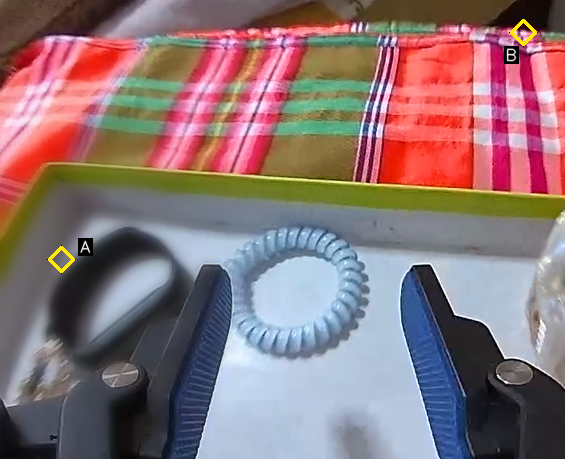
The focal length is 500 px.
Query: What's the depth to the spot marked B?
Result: Approximately 0.24 m.
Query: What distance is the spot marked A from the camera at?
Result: 0.23 m.
